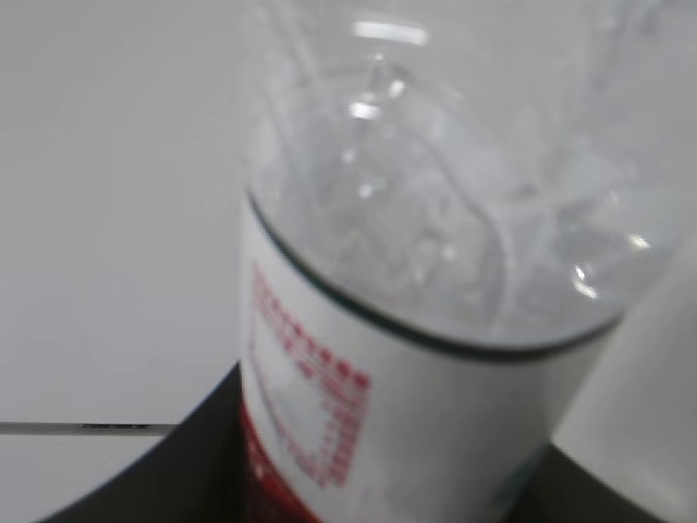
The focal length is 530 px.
> Find the depth of point x=194, y=498. Reply in plain English.
Approximately 6.9 cm.
> How distant is point x=194, y=498 from point x=123, y=484? Reply in plain English.
roughly 1.0 cm
> Checking: how far is point x=517, y=487 from my camera right now? Reply in plain English.
About 7.3 cm from the camera.
> Depth to point x=123, y=484, please. Reply in plain English.
The camera is 7.1 cm from point x=123, y=484.
> Which is at less depth: point x=510, y=497 or point x=231, y=408? Reply in plain English.
Point x=510, y=497, I think.
> Please report the distance between the lens and point x=219, y=436. Reply in plain English.
Somewhere near 8.4 cm.
> In three-dimensional space, how far apart are point x=231, y=408 and point x=510, y=497? Reply in plain English.
My estimate is 4.7 cm.
